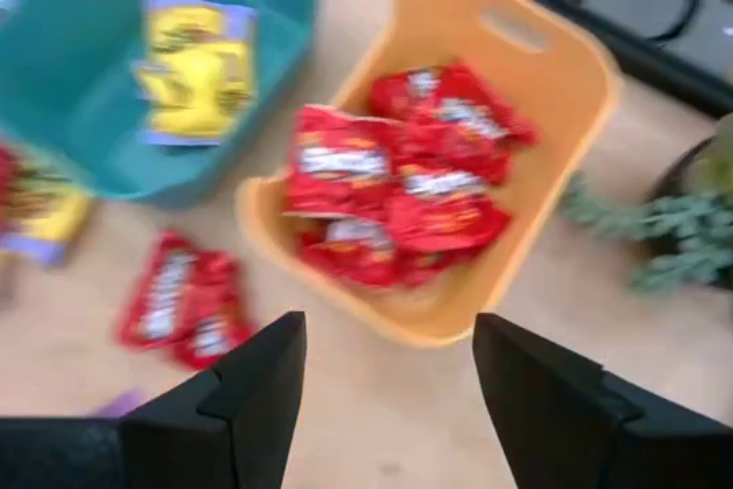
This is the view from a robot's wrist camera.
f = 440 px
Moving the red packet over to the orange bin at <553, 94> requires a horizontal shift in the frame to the right.
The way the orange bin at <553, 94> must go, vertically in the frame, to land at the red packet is down.
